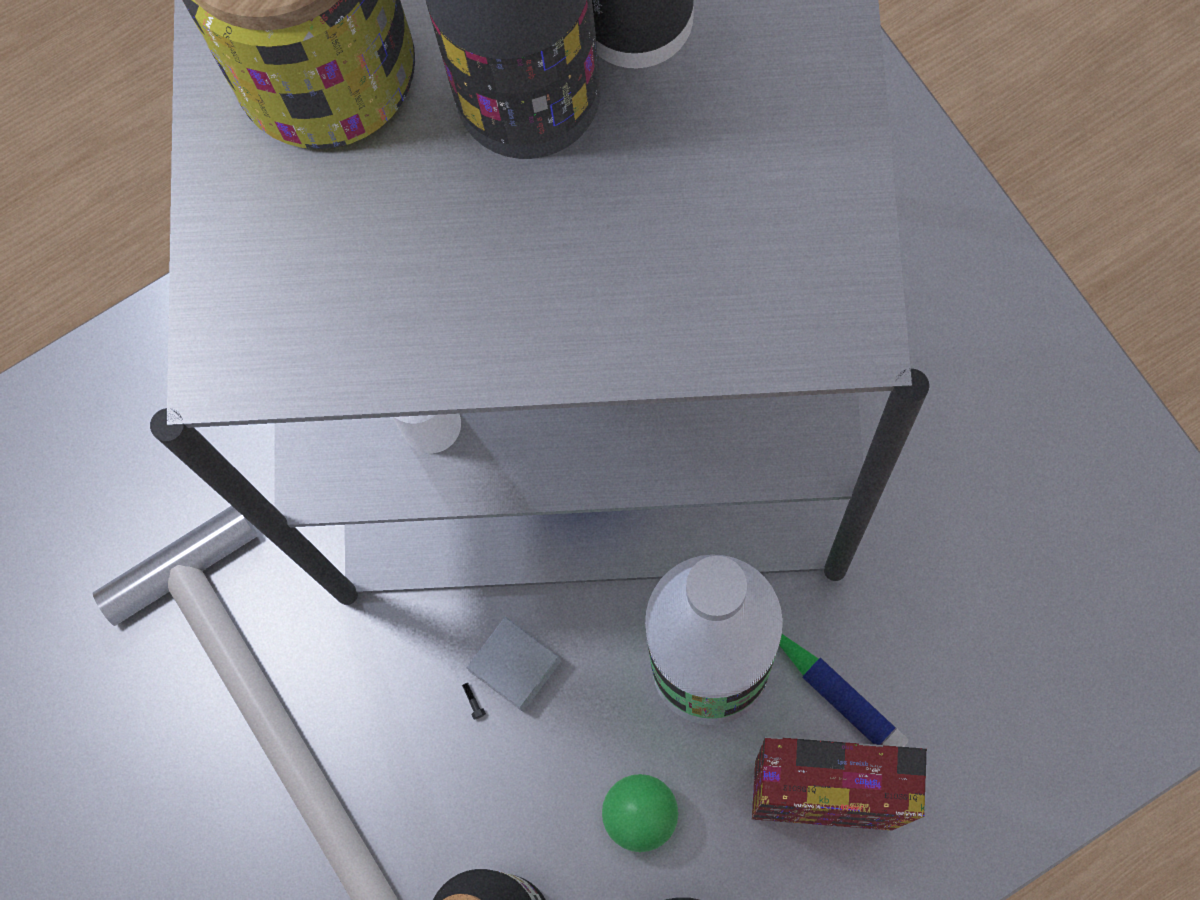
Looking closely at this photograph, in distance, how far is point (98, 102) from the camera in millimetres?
2256

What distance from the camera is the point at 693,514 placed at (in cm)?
121.5

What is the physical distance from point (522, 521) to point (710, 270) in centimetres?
44.4

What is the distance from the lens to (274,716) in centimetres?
117.8

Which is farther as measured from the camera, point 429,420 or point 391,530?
point 391,530

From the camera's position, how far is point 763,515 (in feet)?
3.978

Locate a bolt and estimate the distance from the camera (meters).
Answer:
(473,702), 1.192 meters

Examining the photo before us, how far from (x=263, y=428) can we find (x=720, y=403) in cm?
38.1

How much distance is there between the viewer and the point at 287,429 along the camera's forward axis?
3.347 ft

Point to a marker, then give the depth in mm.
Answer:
[843, 696], 1170 mm

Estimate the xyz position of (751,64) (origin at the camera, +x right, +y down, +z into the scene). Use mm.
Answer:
(68, -174, 829)

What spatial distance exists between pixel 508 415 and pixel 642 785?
0.269m

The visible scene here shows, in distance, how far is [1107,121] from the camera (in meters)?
2.186

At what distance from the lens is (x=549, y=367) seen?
79.9 centimetres

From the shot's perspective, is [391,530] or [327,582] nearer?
[327,582]

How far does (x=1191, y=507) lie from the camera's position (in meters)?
1.207

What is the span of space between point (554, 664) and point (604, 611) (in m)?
0.052

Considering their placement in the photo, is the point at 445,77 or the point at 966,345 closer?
the point at 445,77

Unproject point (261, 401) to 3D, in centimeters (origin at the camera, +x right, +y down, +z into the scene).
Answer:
(-14.8, -2.1, 80.1)
